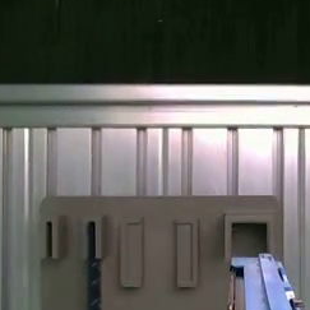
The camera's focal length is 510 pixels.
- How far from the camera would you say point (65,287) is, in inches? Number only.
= 17.6
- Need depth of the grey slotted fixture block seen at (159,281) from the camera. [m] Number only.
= 0.433
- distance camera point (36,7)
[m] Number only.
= 1.337
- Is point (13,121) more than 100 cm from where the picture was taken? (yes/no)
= No.
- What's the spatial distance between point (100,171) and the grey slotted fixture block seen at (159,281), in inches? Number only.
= 4.3
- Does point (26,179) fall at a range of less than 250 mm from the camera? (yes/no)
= No.
